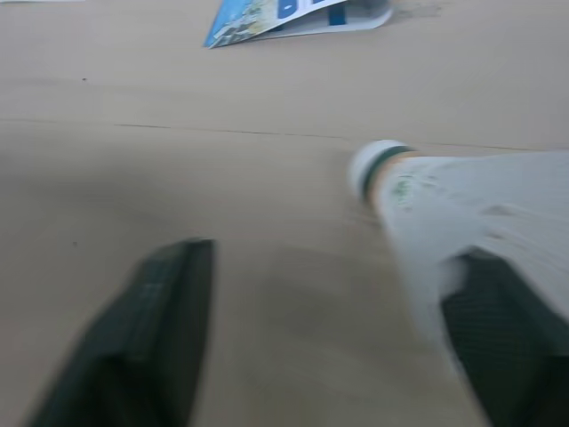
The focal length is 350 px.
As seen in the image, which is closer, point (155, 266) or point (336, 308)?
point (155, 266)

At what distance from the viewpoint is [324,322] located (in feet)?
0.317

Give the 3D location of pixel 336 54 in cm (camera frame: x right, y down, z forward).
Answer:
(2.9, -9.2, 19.8)

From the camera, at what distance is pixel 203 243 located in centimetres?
8.7

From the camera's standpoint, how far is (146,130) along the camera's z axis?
0.177 m

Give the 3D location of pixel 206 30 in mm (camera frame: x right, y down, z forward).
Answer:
(-59, -137, 255)

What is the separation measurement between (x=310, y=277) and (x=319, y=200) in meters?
0.033

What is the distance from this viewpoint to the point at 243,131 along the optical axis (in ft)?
0.536

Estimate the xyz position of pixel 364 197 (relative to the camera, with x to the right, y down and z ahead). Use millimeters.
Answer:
(27, -6, 120)

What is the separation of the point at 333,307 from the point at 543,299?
5.1 cm

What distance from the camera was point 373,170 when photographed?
0.380 feet

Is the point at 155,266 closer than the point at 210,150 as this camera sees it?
Yes

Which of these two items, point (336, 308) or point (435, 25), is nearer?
point (336, 308)

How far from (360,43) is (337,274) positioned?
15.6 centimetres

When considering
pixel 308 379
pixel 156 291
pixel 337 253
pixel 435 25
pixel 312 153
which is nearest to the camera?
pixel 156 291

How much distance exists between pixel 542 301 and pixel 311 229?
0.070 meters

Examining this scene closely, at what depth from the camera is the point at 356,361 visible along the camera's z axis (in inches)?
3.38

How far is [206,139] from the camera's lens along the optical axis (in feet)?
0.537

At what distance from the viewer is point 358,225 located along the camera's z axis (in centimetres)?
12.2

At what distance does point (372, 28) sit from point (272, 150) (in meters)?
0.123

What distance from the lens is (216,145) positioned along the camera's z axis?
159mm

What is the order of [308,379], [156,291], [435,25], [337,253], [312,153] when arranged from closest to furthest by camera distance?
1. [156,291]
2. [308,379]
3. [337,253]
4. [312,153]
5. [435,25]

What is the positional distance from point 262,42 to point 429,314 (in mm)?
200
